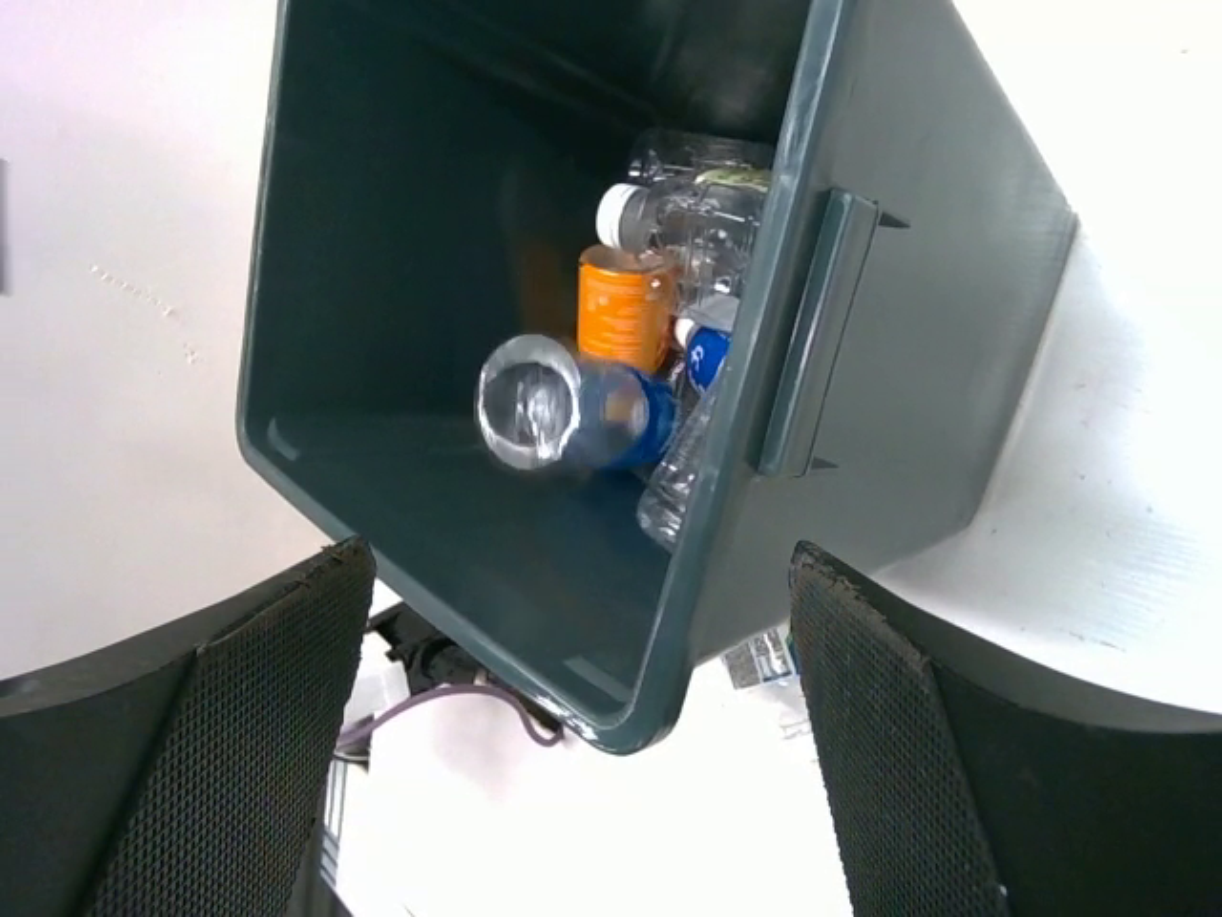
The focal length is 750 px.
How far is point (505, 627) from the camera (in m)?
0.269
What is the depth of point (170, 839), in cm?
8.2
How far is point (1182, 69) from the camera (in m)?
0.393
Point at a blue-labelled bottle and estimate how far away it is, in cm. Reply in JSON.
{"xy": [554, 405], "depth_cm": 37.4}
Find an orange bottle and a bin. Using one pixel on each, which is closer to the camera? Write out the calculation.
Orange bottle: at (625, 291), depth ≈ 47.5 cm
Bin: at (447, 138), depth ≈ 42.9 cm
Comparison: 42.9 < 47.5
Closer: bin
